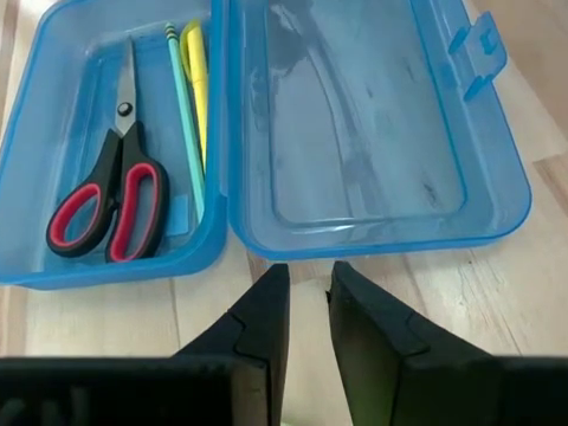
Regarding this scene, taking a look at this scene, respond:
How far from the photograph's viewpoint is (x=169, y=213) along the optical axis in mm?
222

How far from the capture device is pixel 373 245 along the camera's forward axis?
189mm

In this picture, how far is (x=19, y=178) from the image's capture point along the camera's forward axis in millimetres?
228

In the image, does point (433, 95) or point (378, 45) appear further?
point (378, 45)

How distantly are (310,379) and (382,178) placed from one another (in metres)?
0.108

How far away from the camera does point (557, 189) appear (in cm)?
19.0

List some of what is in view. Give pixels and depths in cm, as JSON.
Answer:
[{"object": "red-handled scissors", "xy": [111, 192], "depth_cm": 22.4}, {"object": "thin green pencil", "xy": [184, 109], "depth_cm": 24.6}, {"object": "yellow marker-like stick", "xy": [199, 73], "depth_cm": 25.3}]

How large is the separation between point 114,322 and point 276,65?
7.32 inches

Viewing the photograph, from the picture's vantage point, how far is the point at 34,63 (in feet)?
0.830

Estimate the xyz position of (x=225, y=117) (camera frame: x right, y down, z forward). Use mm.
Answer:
(-31, -50, 202)

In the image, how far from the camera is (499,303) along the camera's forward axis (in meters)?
0.173

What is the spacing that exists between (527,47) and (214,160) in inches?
7.55

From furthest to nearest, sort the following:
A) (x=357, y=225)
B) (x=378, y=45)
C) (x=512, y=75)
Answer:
(x=378, y=45), (x=512, y=75), (x=357, y=225)

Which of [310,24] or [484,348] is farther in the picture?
[310,24]

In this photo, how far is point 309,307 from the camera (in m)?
0.189

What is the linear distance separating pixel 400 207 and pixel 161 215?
13.0 cm

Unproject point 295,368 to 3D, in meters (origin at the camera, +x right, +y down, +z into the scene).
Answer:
(0.005, 0.073, 0.178)

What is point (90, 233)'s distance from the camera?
0.209 meters
